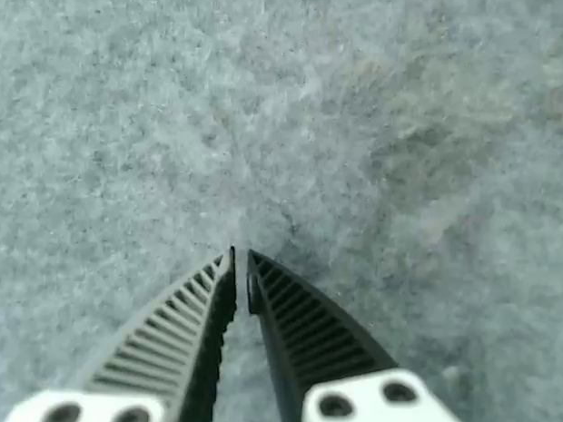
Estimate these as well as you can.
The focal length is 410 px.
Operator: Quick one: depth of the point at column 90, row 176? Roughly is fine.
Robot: around 15 centimetres
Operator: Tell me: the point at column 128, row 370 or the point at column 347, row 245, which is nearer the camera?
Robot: the point at column 128, row 370
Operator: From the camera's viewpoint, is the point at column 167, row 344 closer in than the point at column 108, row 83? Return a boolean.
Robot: true
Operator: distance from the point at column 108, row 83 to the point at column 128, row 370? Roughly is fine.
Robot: around 12 centimetres
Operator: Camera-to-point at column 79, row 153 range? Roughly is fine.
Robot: around 15 centimetres
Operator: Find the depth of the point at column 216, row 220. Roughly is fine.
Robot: around 15 centimetres
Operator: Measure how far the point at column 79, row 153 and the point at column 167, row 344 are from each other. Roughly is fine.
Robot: around 9 centimetres
